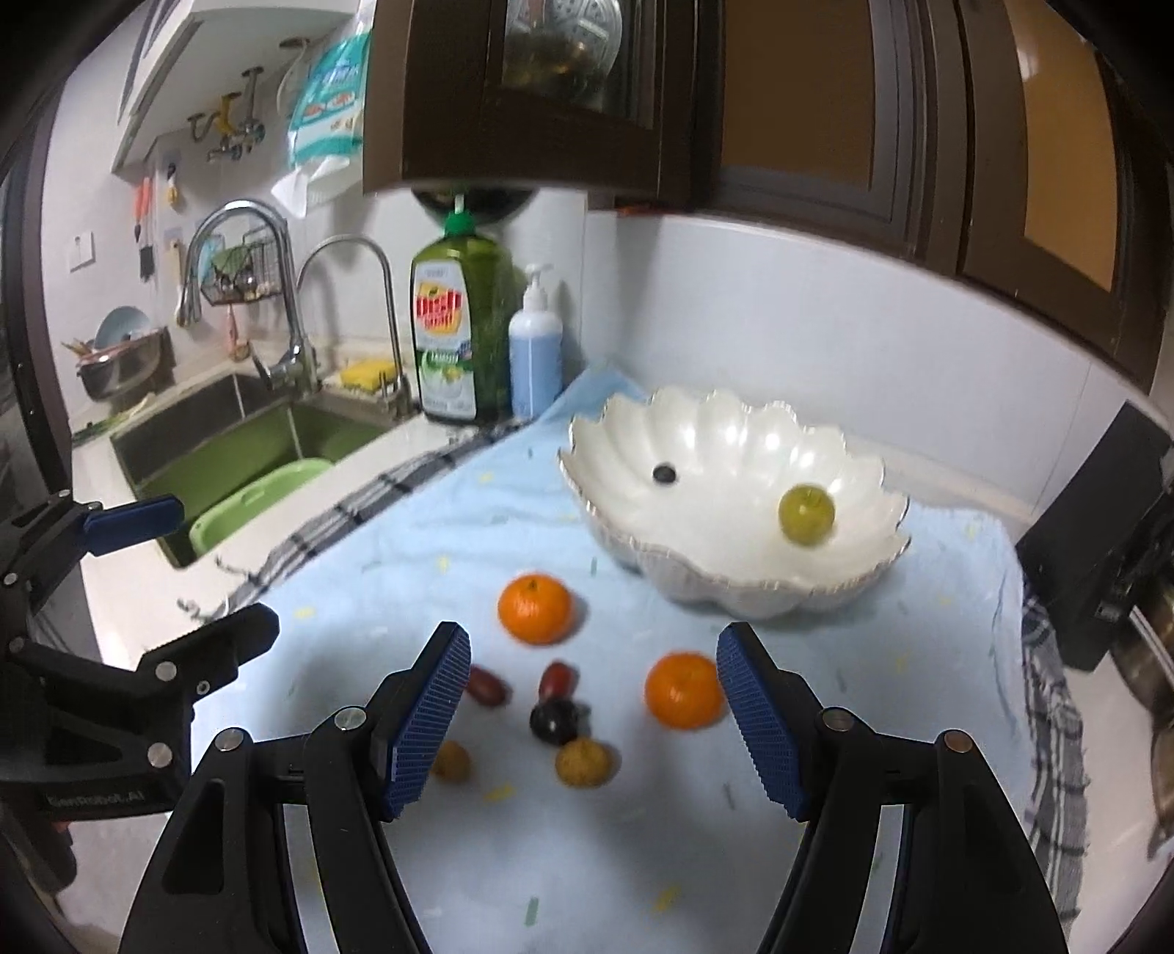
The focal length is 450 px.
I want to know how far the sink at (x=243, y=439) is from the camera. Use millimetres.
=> The depth of the sink at (x=243, y=439) is 599 mm.
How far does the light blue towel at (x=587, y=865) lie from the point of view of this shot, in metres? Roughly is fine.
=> Seen from the camera, the light blue towel at (x=587, y=865) lies at a depth of 0.16 m.
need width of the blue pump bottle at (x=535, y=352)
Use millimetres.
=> The blue pump bottle at (x=535, y=352) has a width of 57 mm.
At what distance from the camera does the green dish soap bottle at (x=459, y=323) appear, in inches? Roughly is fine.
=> The estimated depth of the green dish soap bottle at (x=459, y=323) from the camera is 17 in.
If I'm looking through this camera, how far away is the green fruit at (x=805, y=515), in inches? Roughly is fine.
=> The camera is separated from the green fruit at (x=805, y=515) by 13 in.
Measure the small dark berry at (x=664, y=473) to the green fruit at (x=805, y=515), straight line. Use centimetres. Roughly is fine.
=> The small dark berry at (x=664, y=473) and the green fruit at (x=805, y=515) are 14 cm apart.
